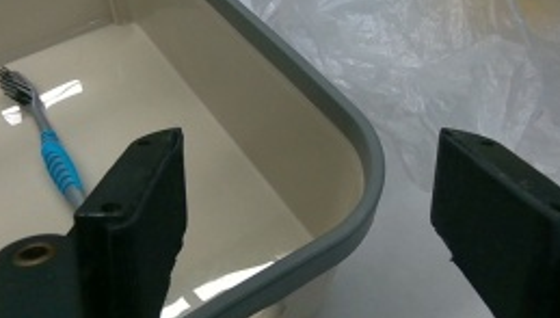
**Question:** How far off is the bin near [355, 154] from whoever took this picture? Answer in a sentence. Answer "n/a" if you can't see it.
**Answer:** The camera is 163 millimetres from the bin near [355, 154].

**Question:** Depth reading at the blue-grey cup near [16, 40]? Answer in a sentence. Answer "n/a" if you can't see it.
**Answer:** n/a

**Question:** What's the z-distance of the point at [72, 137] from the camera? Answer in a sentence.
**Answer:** It's about 264 millimetres away.

